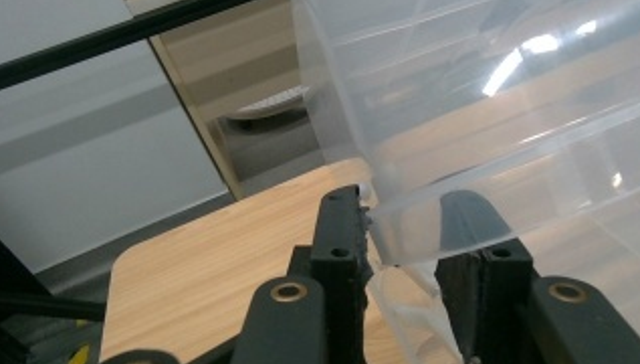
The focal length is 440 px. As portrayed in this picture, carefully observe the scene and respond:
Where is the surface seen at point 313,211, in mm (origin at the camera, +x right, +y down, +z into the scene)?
(-5, 30, 451)

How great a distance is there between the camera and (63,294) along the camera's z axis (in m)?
1.488

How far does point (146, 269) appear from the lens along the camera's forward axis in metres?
0.453

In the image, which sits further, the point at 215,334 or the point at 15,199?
the point at 15,199

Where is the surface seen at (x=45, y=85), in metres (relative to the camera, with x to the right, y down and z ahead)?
(-0.731, -0.255, 1.241)

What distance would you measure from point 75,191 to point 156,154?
26.2cm

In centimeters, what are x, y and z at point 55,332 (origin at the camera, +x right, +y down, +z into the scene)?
(-77.7, 44.6, 133.9)

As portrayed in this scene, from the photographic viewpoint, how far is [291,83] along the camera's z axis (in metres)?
1.456

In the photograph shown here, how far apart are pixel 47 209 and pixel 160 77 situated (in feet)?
1.770

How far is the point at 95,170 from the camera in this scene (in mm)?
1381

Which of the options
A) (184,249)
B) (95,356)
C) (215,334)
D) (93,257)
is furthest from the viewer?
(93,257)

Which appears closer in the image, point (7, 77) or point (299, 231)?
point (299, 231)

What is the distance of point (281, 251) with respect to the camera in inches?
16.34

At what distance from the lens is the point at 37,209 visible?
138.7 centimetres

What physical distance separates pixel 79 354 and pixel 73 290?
1.028ft

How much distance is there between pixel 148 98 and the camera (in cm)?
132.6

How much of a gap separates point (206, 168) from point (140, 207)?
249 mm

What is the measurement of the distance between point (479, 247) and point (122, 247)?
1.613 meters

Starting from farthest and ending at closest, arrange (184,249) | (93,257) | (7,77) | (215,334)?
(93,257), (7,77), (184,249), (215,334)

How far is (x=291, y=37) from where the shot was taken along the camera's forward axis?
1386 millimetres

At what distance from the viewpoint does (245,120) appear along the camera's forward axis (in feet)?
6.967

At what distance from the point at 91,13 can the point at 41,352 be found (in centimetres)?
94.9

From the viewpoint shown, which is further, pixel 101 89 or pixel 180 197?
pixel 180 197
